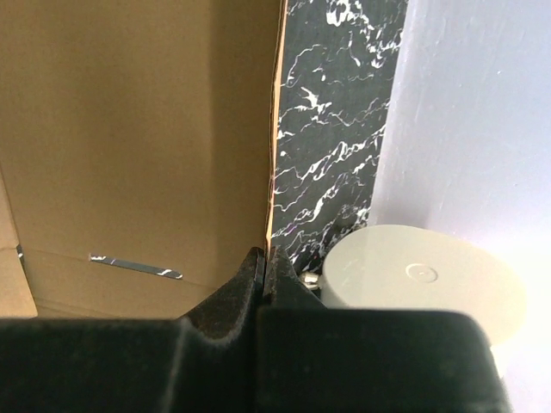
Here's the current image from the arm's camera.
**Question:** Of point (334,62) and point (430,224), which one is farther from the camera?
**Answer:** I'd go with point (430,224).

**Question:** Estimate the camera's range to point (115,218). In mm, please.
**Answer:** 174 mm from the camera.

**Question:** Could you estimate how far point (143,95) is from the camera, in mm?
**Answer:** Maybe 152 mm.

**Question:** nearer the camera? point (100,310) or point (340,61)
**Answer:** Point (100,310) is closer.

